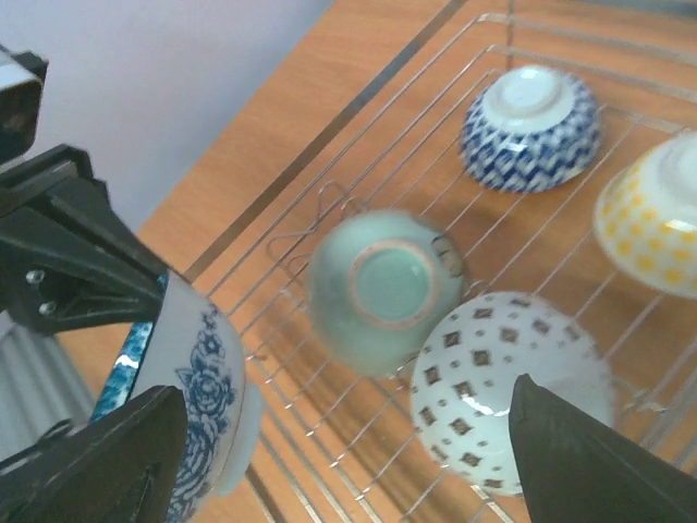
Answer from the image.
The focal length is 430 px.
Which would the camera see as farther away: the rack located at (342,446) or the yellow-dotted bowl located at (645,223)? rack
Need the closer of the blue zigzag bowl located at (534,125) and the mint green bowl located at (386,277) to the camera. mint green bowl
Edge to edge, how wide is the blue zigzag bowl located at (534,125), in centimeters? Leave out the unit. 10.4
